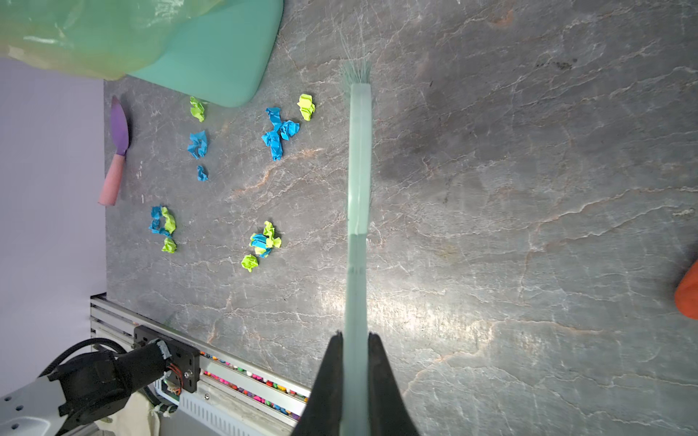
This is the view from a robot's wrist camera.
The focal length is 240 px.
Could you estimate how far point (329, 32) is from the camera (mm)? That's 305 millimeters.
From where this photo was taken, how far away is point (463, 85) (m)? Approximately 0.242 meters.
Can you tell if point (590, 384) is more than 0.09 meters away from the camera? Yes.
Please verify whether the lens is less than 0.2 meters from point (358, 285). Yes.
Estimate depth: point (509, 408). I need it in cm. I'd estimate 23.2 centimeters.
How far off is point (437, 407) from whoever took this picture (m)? Its depth is about 0.260 meters.
